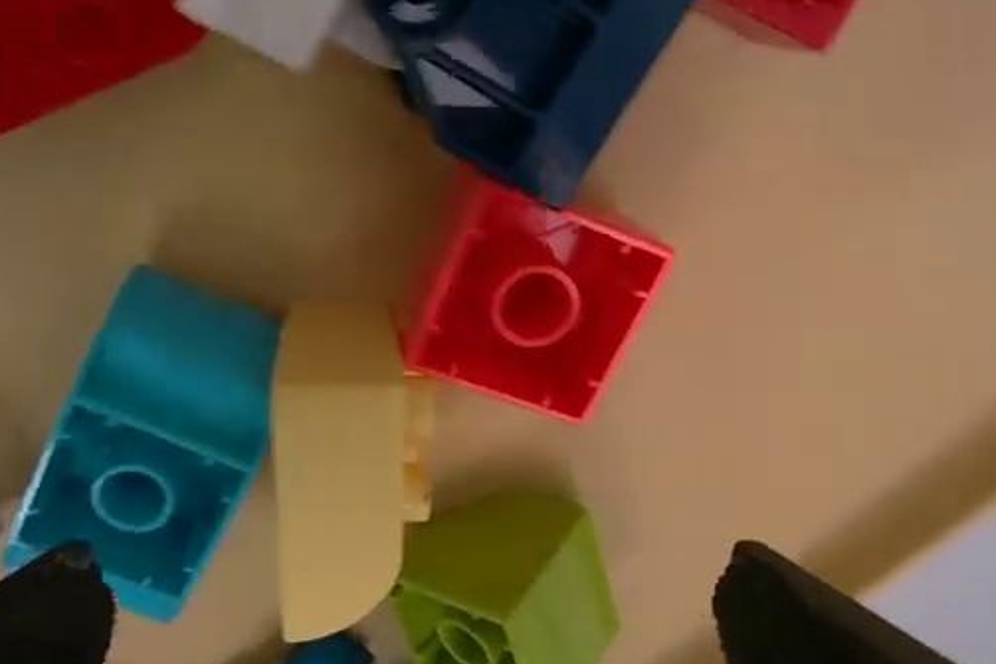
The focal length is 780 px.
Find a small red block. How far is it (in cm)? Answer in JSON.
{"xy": [539, 310], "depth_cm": 12.5}
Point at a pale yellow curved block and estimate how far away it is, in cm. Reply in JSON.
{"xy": [337, 466], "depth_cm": 11.7}
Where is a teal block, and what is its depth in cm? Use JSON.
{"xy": [143, 444], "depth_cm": 13.0}
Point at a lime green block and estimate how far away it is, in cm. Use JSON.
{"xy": [519, 597], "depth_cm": 13.6}
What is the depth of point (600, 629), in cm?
15.7
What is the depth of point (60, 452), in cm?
12.8
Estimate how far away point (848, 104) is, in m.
0.132
